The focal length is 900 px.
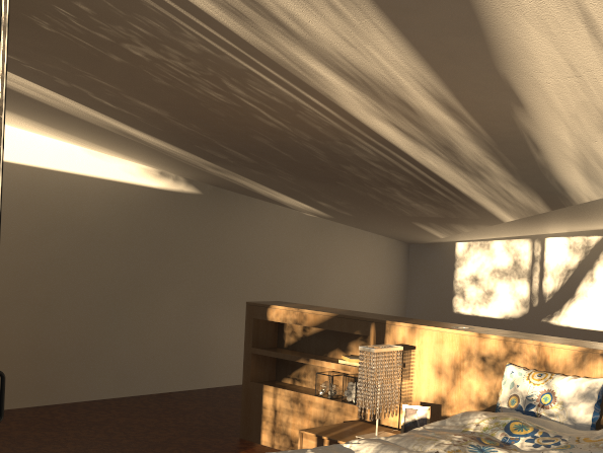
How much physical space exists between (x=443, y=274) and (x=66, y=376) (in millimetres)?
4275

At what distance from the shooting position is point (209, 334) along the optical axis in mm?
8390

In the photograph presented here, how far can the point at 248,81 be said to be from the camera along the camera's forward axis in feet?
15.1

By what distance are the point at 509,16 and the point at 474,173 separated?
275cm

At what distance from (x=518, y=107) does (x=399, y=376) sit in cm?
190

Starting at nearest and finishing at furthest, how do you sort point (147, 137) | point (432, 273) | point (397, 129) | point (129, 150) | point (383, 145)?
1. point (397, 129)
2. point (383, 145)
3. point (147, 137)
4. point (129, 150)
5. point (432, 273)

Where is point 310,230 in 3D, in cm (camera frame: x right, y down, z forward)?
(10, 4, 920)

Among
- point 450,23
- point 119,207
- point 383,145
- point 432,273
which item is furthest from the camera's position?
point 432,273

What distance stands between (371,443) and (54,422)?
3.73 m

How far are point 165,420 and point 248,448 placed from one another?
3.52 feet

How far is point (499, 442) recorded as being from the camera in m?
3.83

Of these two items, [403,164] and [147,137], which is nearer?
[403,164]

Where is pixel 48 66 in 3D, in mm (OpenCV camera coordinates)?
(-1350, -857, 5050)

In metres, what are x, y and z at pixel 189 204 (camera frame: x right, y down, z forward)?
(-0.99, -0.20, 8.20)

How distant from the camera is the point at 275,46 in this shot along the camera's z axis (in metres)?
3.95

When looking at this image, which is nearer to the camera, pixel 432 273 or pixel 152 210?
pixel 152 210

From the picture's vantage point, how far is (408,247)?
1023 cm

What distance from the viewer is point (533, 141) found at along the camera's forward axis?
4.72m

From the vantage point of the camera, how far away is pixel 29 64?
16.7 ft

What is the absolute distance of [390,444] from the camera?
3671 mm

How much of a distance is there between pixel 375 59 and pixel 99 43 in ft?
4.55

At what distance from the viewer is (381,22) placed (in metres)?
3.41
